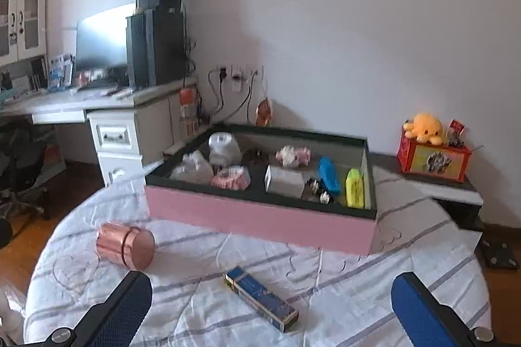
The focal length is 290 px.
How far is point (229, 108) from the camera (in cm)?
142.1
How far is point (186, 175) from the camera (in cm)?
35.7
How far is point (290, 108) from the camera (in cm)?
135.9
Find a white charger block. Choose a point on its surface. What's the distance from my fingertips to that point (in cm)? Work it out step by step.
Where the fingertips would meet: at (272, 272), depth ≈ 12.9 cm
White charger block: at (284, 182), depth ≈ 37.0 cm
Ahead = object depth - fingertip depth = 37.0 - 12.9 = 24.1 cm
Right of the fingertips ≈ 1.8 cm
Down from the fingertips ≈ -5.1 cm
Total distance = sqrt(ahead^2 + right^2 + down^2) = sqrt(24.1^2 + 1.8^2 + (-5.1)^2) = 24.7 cm
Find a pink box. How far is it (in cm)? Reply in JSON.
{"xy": [302, 222], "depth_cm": 29.4}
